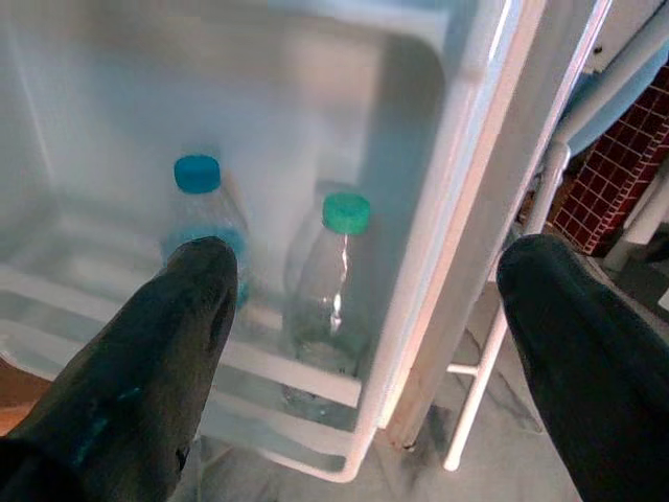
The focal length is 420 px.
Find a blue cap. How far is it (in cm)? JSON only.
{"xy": [195, 172], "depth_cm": 26.7}
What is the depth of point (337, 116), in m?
0.254
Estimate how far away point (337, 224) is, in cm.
25.9
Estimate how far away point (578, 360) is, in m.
0.071
